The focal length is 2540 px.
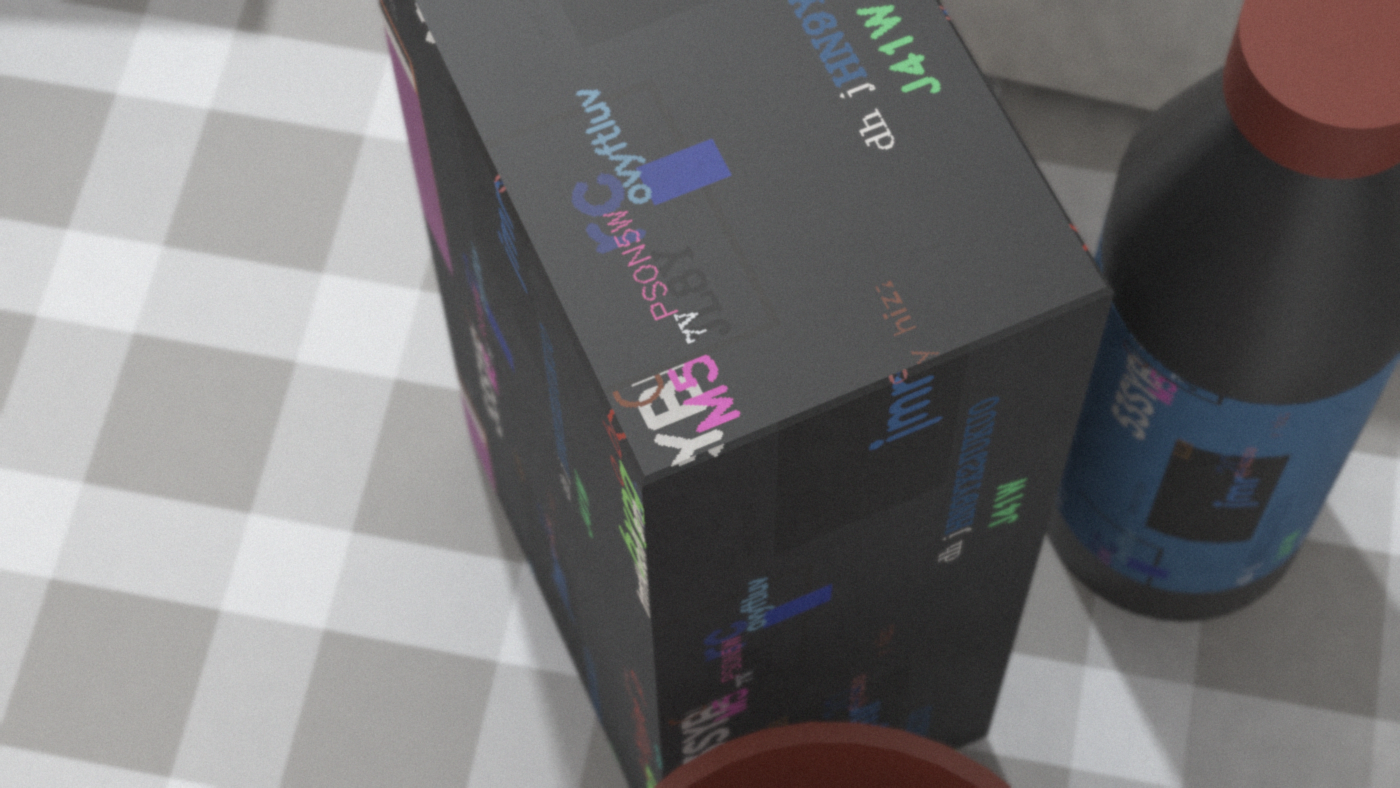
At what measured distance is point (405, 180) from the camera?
519mm

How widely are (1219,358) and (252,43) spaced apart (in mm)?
239

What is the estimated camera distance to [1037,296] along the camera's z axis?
31.2cm

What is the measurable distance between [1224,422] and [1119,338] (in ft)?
0.069

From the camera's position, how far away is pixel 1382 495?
1.592ft

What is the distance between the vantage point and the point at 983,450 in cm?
34.0

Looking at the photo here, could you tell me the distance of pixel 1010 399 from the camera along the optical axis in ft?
1.078

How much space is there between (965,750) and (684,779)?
0.124m

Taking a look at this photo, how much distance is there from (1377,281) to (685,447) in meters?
0.124

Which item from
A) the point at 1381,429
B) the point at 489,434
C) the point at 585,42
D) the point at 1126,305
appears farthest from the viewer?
the point at 1381,429

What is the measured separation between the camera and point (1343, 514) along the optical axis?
0.484m

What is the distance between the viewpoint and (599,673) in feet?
1.417

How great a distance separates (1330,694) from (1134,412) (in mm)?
88

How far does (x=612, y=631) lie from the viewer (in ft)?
1.277

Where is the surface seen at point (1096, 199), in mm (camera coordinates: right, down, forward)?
(81, -40, 515)

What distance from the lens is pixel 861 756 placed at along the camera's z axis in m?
0.356

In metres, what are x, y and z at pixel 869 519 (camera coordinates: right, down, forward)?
(0.023, 0.017, 0.344)

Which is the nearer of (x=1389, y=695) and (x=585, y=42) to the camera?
(x=585, y=42)

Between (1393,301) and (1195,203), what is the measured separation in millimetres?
34

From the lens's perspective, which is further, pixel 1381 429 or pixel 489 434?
pixel 1381 429

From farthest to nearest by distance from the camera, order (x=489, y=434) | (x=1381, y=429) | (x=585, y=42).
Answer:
(x=1381, y=429), (x=489, y=434), (x=585, y=42)

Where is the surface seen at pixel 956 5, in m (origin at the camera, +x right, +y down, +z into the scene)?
(0.051, -0.077, 0.504)
